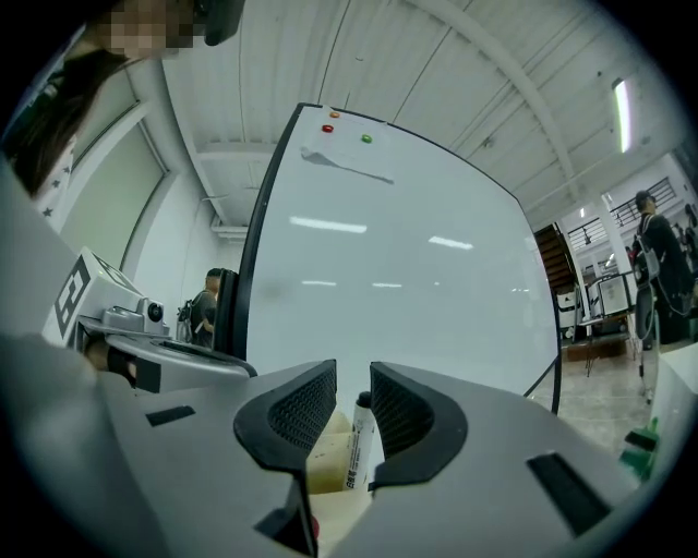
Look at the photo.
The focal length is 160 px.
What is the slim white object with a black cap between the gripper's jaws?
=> A marker pen
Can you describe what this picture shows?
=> A wide-angle view past a gripper's two jaws shows a marker between them, a large whiteboard ahead, and a few people around a white-ceilinged room.
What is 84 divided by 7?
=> 84 divided by 7 is 12.
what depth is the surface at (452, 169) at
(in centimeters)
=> 44.6 centimeters.
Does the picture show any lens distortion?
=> Yes, it has a strong fisheye look, with curved lines and dark corners.
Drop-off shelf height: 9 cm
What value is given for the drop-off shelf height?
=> The drop-off shelf height is given as 9 cm.
